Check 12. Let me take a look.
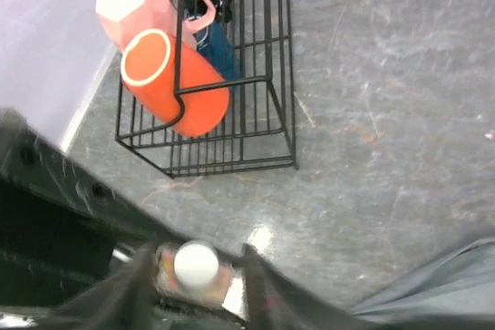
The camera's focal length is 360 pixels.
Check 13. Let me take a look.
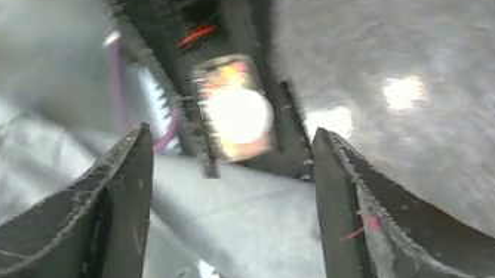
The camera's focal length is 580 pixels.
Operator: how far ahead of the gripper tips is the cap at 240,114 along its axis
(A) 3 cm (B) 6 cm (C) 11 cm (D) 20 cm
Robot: A
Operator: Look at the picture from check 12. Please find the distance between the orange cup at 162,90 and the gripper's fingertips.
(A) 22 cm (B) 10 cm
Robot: A
